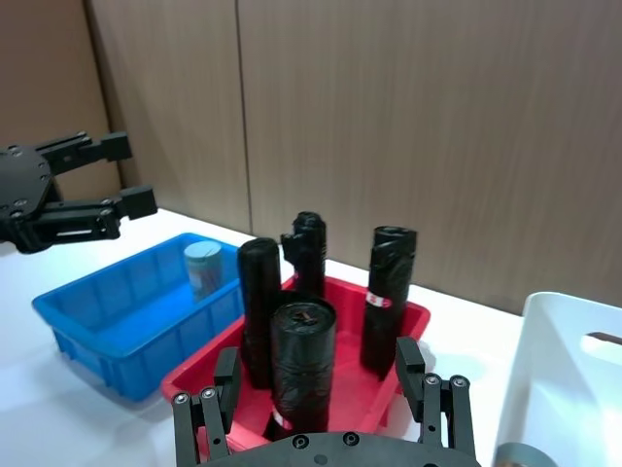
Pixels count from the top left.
Operator: Need to know if point 238,186 is further from the camera than point 341,353.
(a) No
(b) Yes
Robot: (b)
Operator: What's the distance from my viewpoint to point 425,208?
(a) 165.0 cm
(b) 55.9 cm
(c) 96.0 cm
(d) 32.5 cm
Robot: (b)
Operator: I need to know if point 545,136 is closer than 20 cm to the camera.
(a) No
(b) Yes
Robot: (a)
Operator: How much distance lies between point 510,448 and point 425,208, point to point?
(a) 65.8 cm
(b) 33.2 cm
Robot: (b)
Operator: Which object has the greater depth, point 304,48 or point 155,153?
(a) point 304,48
(b) point 155,153
Robot: (b)
Operator: how far apart point 304,48 and point 341,353
(a) 43.8 cm
(b) 70.8 cm
Robot: (a)
Operator: How far would I have to move to get from point 155,153 to point 238,186 in a straight line?
(a) 36.8 cm
(b) 23.7 cm
Robot: (b)
